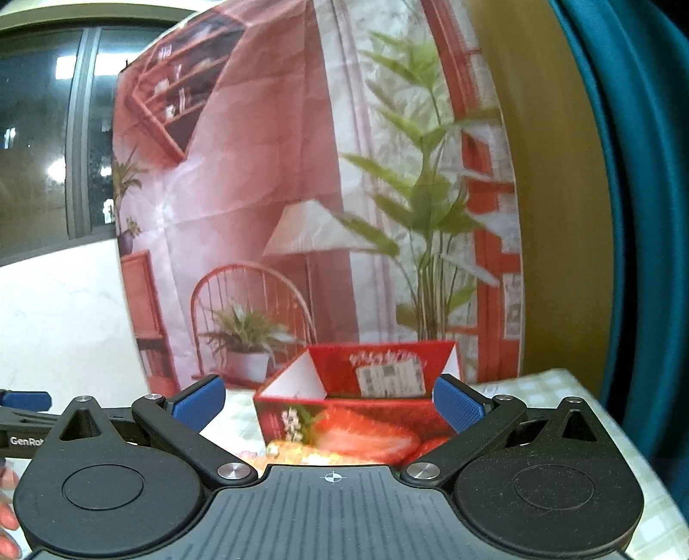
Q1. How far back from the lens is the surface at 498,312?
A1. 26.1 inches

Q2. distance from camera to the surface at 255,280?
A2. 33.6 inches

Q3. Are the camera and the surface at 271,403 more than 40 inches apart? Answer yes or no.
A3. No

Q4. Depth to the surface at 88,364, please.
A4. 40.5 inches

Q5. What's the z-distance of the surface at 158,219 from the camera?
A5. 36.5 inches

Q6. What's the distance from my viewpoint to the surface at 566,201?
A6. 21.8 inches

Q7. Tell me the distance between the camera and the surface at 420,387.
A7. 24.2 inches

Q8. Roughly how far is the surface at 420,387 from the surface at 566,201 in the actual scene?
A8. 20.9 inches

